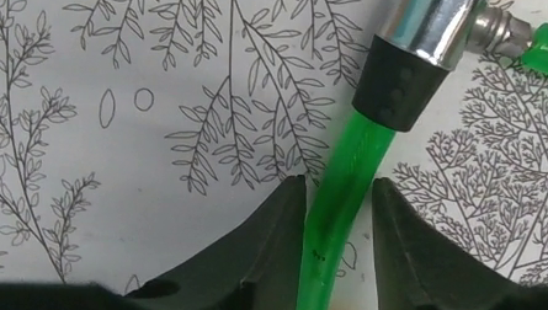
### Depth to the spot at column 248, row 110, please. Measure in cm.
about 15.1 cm

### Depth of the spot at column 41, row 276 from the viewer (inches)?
about 6.9 in

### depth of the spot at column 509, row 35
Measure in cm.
about 12.4 cm

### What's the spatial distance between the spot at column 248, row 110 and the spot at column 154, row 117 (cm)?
about 2.7 cm

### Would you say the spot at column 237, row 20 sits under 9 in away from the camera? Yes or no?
yes

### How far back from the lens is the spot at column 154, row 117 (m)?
about 0.156 m

